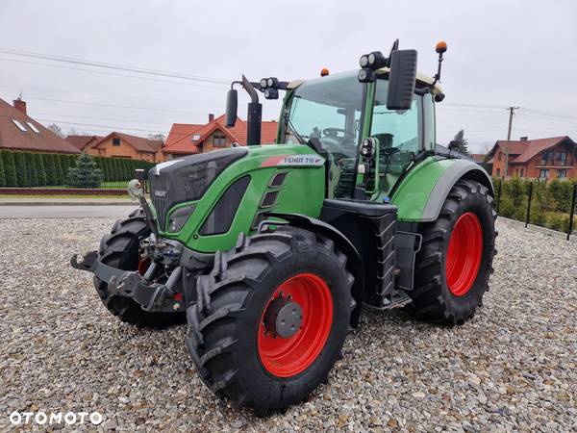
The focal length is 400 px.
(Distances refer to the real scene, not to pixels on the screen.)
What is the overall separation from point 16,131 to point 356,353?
35212mm

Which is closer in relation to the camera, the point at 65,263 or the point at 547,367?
the point at 547,367

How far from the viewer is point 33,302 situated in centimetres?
438

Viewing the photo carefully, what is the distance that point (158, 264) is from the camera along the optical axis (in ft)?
9.73

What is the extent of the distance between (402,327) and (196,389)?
2.03 metres

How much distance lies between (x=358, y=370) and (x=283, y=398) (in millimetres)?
792

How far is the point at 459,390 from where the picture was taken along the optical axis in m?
2.83

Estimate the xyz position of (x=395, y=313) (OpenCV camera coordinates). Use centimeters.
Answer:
(111, 100, 415)

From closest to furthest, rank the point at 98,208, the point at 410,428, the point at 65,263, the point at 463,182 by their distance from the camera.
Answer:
the point at 410,428, the point at 463,182, the point at 65,263, the point at 98,208

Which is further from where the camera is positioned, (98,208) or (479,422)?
(98,208)

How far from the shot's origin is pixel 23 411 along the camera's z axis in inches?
97.7

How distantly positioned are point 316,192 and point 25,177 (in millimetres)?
22877

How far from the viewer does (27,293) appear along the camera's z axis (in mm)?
4660

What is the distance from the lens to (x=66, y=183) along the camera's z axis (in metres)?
22.8

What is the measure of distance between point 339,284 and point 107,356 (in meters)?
1.97

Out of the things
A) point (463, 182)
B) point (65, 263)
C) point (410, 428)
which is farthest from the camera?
point (65, 263)

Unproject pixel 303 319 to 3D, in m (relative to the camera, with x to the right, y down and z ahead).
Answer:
(0.10, 0.72, 2.79)

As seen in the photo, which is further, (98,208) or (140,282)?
(98,208)

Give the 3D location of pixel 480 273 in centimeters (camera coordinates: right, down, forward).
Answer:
(203, 60, 422)

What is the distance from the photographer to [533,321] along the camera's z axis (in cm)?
412

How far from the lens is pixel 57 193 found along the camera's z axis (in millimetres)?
18969

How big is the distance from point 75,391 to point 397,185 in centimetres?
307

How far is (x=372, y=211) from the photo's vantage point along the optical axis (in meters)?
3.01
